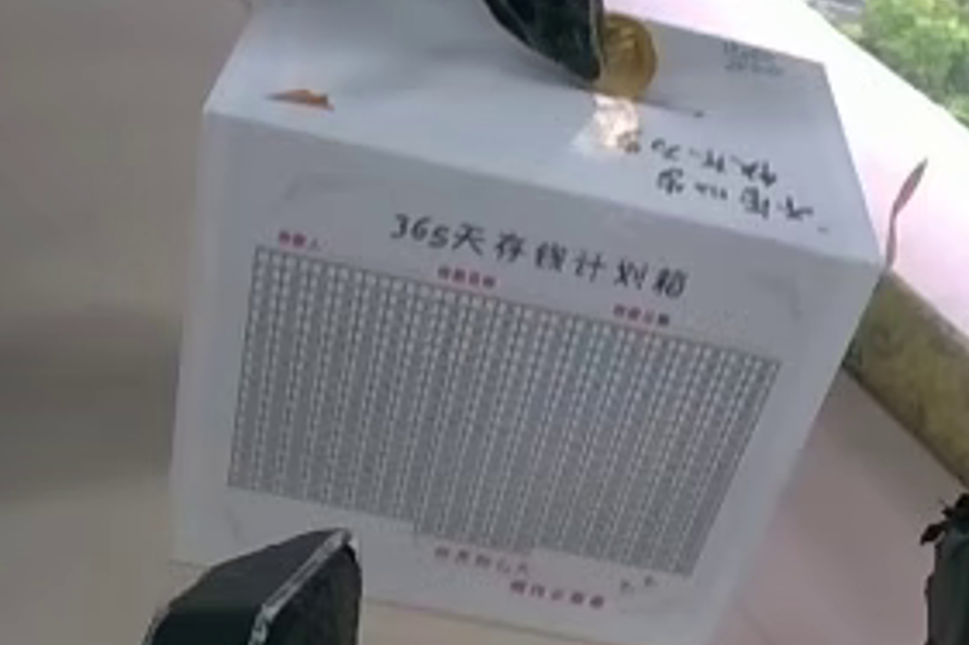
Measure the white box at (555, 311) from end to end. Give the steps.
Actual size ≈ 18.5 cm
Opposite edges: (197, 241), (836, 367)
Size in pixels = sqrt((836 - 197)^2 + (367 - 241)^2) = 651 px
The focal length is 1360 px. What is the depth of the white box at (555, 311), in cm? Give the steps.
Depth = focal length * actual size / size in pixels = 1360 * 18.5 / 651 = 38.6 cm
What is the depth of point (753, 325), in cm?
38.6
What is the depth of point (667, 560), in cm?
43.3
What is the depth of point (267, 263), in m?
0.37
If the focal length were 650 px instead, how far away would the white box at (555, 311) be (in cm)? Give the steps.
Depth = focal length * actual size / size in pixels = 650 * 18.5 / 651 = 18.5 cm
